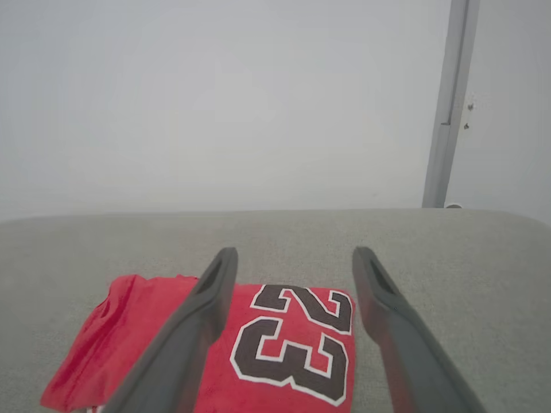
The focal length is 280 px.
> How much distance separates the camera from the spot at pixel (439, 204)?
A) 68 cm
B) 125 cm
A) 68 cm
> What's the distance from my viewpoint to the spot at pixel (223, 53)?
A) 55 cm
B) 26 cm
A) 55 cm
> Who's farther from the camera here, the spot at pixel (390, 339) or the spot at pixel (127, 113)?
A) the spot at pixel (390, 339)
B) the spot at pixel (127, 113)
B) the spot at pixel (127, 113)
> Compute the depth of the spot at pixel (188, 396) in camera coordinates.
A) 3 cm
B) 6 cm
B) 6 cm
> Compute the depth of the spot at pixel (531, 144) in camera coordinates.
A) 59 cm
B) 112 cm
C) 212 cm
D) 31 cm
A) 59 cm
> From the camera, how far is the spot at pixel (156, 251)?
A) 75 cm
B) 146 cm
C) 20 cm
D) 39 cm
D) 39 cm
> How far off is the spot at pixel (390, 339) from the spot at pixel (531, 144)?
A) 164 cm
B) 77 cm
B) 77 cm
